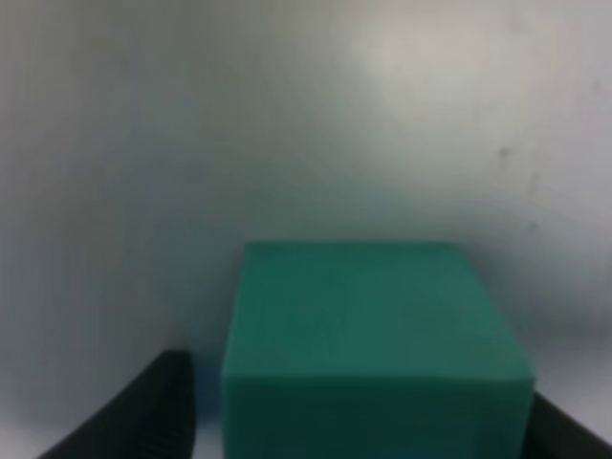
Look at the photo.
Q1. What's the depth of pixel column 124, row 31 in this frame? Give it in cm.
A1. 8.9

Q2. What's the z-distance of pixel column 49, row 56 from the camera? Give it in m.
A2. 0.091

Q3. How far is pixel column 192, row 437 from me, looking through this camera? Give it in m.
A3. 0.093

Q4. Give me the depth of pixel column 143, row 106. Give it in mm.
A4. 94

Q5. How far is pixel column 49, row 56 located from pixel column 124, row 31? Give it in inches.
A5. 0.5

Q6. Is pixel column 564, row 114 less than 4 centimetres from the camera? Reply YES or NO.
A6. NO

